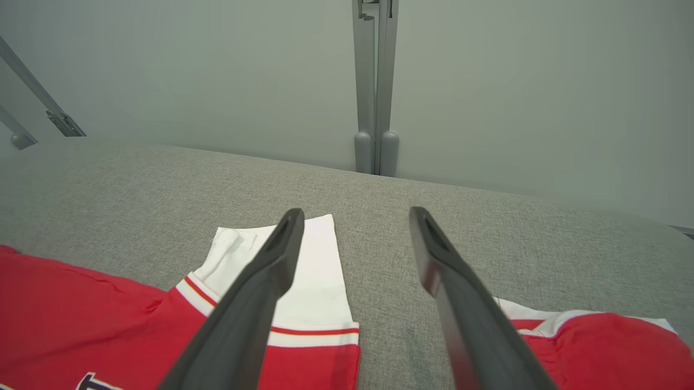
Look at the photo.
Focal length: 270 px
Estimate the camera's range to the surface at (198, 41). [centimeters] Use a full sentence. Measured from the camera, the surface at (198, 41) is 48.7 centimeters away.
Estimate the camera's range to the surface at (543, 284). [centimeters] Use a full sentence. Measured from the camera, the surface at (543, 284) is 22.1 centimeters away.
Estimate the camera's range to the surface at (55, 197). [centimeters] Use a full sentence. Measured from the camera, the surface at (55, 197) is 30.9 centimeters away.
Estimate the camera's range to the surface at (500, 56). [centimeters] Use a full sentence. Measured from the camera, the surface at (500, 56) is 40.5 centimeters away.
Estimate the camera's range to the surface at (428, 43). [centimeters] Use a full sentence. Measured from the camera, the surface at (428, 43) is 41.4 centimeters away.
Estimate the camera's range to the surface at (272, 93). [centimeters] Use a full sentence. Measured from the camera, the surface at (272, 93) is 54.1 centimeters away.
